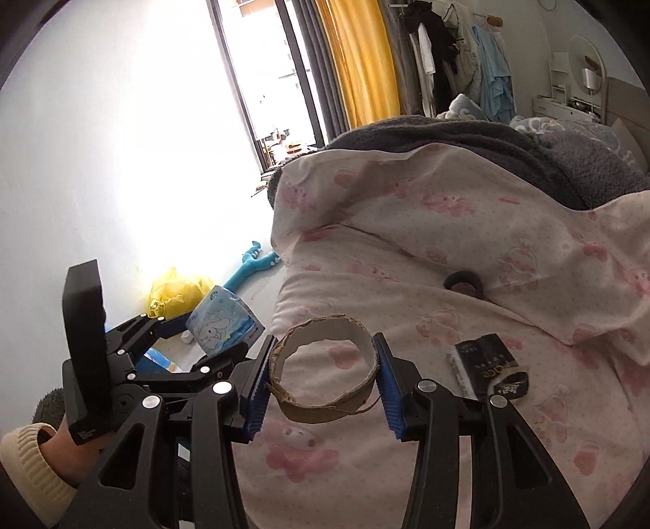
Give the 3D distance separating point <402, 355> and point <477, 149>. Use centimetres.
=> About 30.2 centimetres.
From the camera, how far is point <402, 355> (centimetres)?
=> Somewhere near 21.5 centimetres.
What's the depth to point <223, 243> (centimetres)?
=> Approximately 149.7 centimetres.
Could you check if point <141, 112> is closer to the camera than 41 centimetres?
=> No
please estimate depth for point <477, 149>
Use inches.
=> Somewhere near 10.9 inches.
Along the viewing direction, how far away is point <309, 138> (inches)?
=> Somewhere near 112.8 inches.
